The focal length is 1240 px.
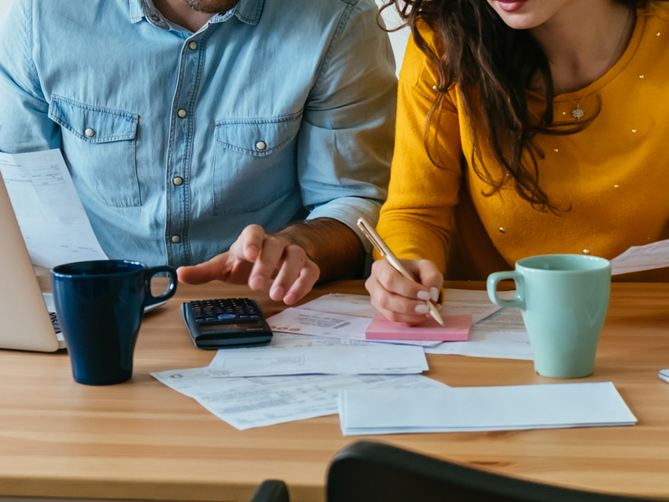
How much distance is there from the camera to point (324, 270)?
1500mm

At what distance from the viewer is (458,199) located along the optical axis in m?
1.63

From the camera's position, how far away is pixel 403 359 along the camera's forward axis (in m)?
1.10

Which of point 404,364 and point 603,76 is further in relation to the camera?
point 603,76

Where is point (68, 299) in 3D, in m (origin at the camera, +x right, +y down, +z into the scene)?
(-0.22, 0.04, 1.01)

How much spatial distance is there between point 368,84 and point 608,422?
93cm

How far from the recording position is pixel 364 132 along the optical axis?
1742mm

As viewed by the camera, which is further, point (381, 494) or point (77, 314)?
point (77, 314)

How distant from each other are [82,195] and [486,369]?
0.88 metres

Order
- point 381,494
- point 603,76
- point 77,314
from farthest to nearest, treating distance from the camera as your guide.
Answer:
point 603,76 > point 77,314 > point 381,494

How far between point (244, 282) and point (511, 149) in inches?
14.7

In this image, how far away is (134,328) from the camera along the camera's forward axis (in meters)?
1.04

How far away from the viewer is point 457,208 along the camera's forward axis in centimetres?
164

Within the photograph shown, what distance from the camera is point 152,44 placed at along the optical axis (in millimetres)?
1698

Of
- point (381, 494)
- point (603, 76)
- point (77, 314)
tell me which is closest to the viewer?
point (381, 494)

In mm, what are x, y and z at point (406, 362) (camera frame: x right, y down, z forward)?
(63, 97, 1091)

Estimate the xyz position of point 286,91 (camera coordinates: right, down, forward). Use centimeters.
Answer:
(-7, -22, 170)

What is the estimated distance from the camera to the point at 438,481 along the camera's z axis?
54cm

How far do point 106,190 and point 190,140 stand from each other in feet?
0.47

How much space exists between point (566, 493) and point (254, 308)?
742 mm

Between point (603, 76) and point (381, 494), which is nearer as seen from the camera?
point (381, 494)

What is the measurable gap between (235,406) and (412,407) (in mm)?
138

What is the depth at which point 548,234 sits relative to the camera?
1.58 metres
